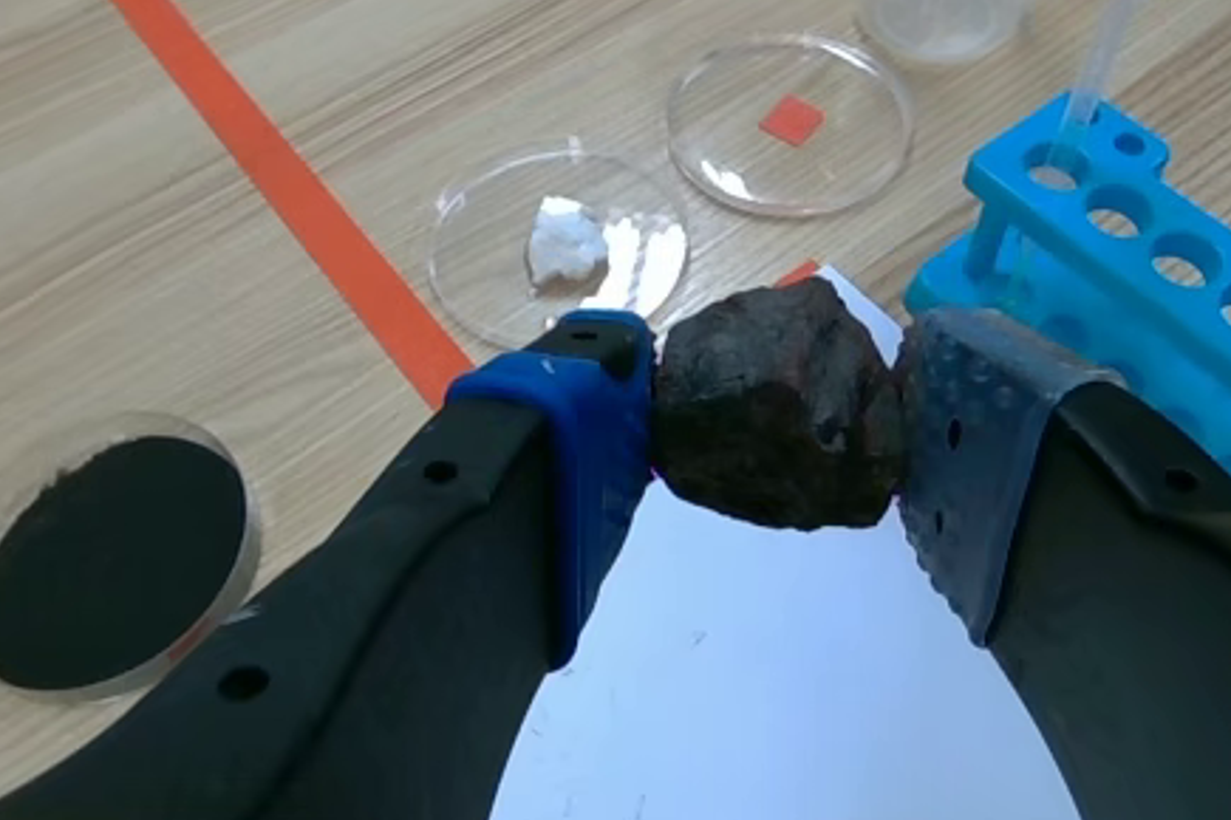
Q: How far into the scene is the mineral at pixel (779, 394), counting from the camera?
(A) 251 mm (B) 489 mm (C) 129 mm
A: C
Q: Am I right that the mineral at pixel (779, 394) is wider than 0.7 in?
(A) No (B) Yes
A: B
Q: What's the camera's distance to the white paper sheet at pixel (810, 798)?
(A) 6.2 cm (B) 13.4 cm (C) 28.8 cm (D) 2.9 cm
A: C
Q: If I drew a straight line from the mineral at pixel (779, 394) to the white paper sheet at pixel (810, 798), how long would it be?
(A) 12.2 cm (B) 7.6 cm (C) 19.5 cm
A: C
